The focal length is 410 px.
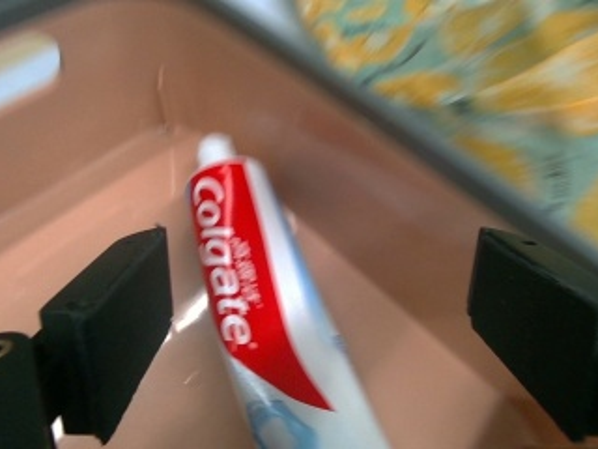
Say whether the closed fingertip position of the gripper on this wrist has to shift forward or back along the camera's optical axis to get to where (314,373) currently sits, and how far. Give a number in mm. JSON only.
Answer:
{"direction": "forward", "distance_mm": 28}

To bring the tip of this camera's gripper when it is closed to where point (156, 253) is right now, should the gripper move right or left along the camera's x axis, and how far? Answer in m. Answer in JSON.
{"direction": "left", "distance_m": 0.036}

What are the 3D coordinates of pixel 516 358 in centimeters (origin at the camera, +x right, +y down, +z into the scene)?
(4.3, 2.7, 8.2)

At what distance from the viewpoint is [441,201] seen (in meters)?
0.135

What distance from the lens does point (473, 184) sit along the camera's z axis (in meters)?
0.124

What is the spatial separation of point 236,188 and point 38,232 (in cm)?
10.4

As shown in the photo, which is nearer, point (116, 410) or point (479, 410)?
point (116, 410)

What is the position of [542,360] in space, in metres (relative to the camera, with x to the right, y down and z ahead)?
(0.044, 0.025, 0.075)

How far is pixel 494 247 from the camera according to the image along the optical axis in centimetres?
8.7

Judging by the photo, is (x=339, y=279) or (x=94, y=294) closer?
(x=94, y=294)

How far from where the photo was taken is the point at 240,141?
0.203 metres

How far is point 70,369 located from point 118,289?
1.5cm

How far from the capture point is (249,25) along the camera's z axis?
0.501ft

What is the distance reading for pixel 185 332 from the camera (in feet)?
0.572

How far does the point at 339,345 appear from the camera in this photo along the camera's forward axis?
0.524 feet

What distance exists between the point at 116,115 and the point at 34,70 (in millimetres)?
45

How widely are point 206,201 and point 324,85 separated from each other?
2.52 inches

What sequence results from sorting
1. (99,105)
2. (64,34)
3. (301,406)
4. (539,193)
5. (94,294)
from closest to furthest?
(94,294) < (301,406) < (64,34) < (99,105) < (539,193)

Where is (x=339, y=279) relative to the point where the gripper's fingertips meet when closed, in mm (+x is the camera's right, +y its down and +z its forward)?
(13, 18, 78)

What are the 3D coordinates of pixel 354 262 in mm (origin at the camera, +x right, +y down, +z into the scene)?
(26, 18, 194)

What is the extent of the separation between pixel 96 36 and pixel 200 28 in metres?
0.045

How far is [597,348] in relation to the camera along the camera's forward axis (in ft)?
0.212

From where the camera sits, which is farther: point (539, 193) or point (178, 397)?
point (539, 193)

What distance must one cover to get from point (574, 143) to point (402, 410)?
0.634 ft

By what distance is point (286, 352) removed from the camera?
0.469 feet

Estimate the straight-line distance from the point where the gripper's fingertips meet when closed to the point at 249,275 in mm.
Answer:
46

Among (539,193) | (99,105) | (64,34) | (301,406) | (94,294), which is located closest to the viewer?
(94,294)
